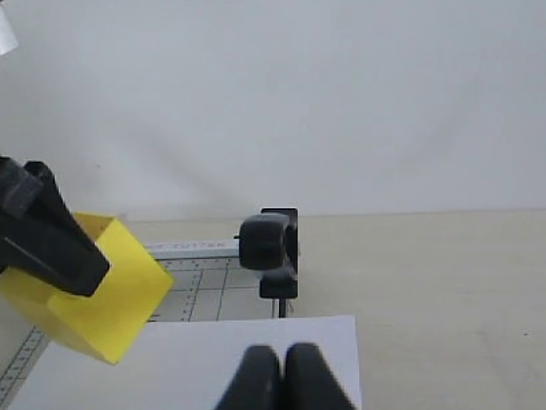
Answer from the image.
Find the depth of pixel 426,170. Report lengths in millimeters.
roughly 667 mm
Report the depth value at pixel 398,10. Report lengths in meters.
roughly 0.602 m
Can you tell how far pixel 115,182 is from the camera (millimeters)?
roughly 700 mm
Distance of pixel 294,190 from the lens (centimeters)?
roughly 68.9 cm
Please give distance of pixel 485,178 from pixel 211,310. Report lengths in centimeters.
roughly 33.8 cm
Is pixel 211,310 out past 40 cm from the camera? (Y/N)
Y
